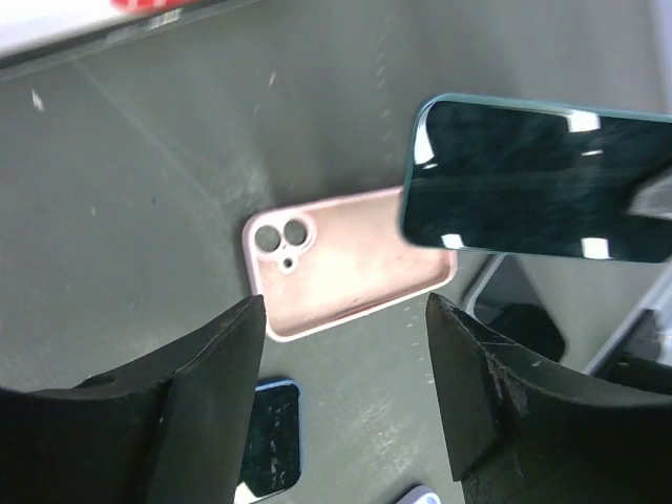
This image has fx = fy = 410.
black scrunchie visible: No.
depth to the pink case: 268 millimetres.
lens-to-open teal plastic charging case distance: Not visible.
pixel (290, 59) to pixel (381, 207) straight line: 108 millimetres.
